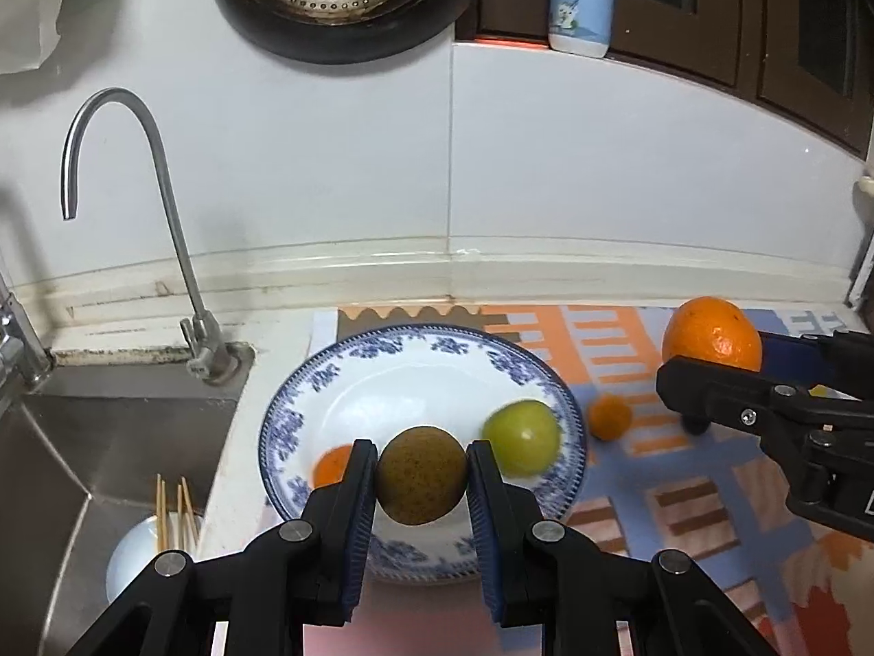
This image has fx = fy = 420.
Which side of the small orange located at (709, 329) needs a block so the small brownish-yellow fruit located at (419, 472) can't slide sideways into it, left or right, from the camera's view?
Left.
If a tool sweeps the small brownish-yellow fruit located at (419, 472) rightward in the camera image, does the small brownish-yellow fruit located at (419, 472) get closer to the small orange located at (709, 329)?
Yes.
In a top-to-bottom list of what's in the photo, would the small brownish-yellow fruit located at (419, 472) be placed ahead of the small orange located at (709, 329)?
No.
